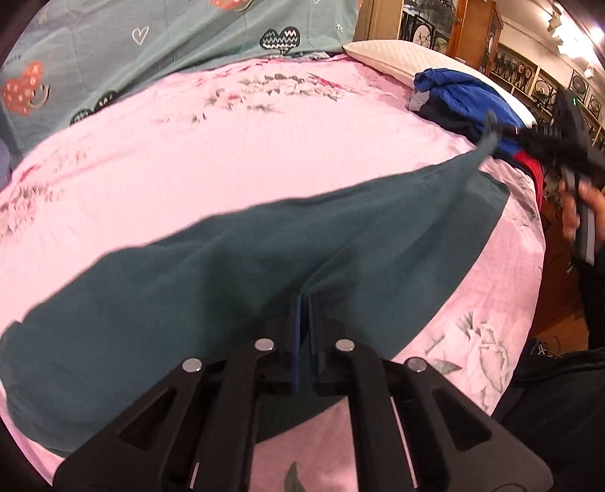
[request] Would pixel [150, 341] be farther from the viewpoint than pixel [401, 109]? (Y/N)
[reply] N
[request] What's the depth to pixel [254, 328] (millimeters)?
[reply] 128 millimeters
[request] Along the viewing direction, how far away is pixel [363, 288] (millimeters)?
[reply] 151 millimeters
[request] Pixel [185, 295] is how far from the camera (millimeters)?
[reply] 136 millimeters
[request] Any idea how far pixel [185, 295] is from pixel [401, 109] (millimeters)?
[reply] 584 millimeters
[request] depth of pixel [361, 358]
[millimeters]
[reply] 69 millimeters
